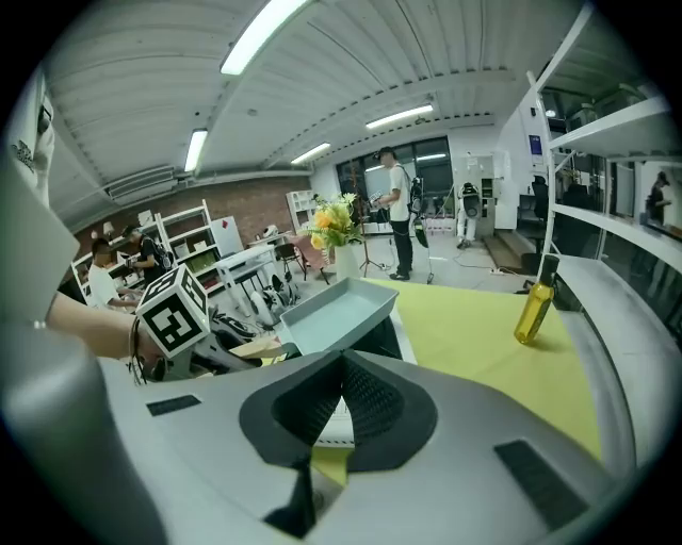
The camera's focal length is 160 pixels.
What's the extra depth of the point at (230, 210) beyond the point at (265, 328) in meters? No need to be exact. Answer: 1.8 metres.
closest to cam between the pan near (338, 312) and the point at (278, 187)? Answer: The pan near (338, 312).
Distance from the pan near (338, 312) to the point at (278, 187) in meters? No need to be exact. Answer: 5.3 metres.
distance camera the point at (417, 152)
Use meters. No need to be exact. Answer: 3.5 metres.
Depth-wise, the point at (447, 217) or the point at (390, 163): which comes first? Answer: The point at (390, 163).
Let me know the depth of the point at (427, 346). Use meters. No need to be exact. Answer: 0.3 metres.
